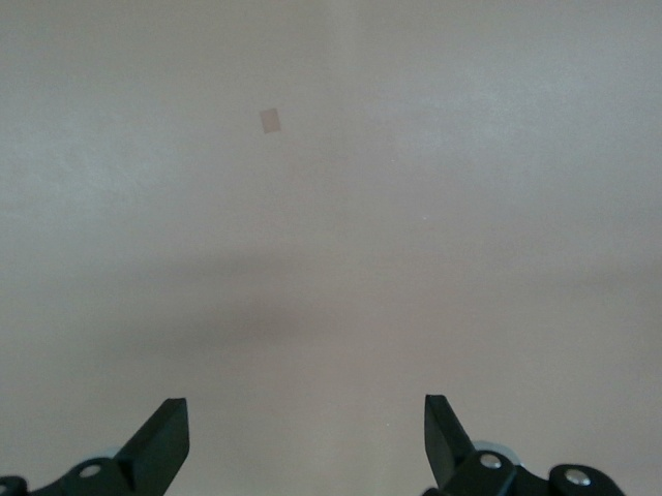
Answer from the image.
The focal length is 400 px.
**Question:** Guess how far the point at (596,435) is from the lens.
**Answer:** 60.1 cm from the camera.

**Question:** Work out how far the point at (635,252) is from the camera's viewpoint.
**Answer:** It's about 54.4 cm away.

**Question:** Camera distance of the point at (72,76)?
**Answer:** The point at (72,76) sits about 52.4 cm away.

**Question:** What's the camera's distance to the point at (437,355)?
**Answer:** Maybe 58.4 cm.

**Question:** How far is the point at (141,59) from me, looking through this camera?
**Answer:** It's about 51.7 cm away.

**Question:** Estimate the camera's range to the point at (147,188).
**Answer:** Maybe 55.0 cm.

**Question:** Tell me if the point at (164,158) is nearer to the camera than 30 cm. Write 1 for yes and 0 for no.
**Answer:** 0

